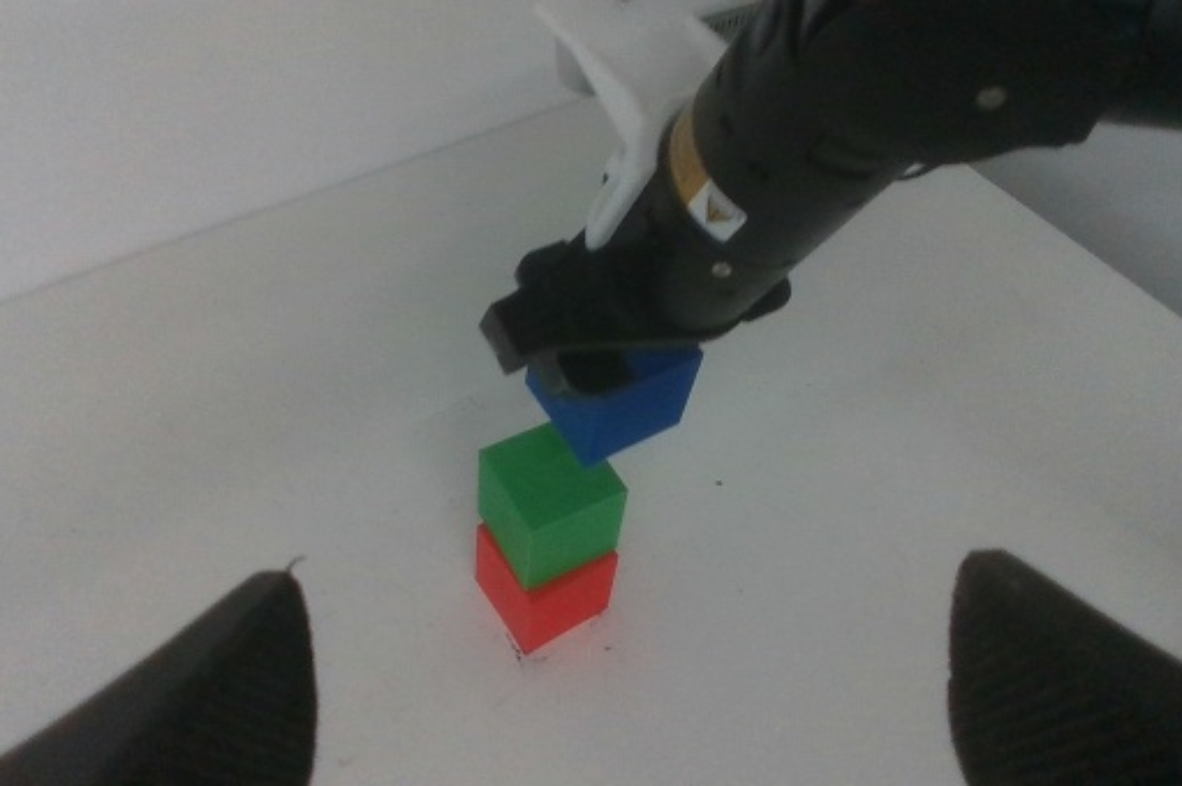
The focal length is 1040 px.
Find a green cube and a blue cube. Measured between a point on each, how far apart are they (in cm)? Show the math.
Green cube: pixel (553, 500), depth ≈ 44.9 cm
Blue cube: pixel (604, 424), depth ≈ 40.0 cm
Difference across the image ≈ 4.1 cm
Depth difference = 44.9 − 40.0 = 4.9 cm
Total distance = √(difference across the image² + depth difference²) = √(4.1² + 4.9²) = 6.4 cm
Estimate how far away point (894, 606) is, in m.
0.54
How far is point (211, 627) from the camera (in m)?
0.10
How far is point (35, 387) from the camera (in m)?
0.60
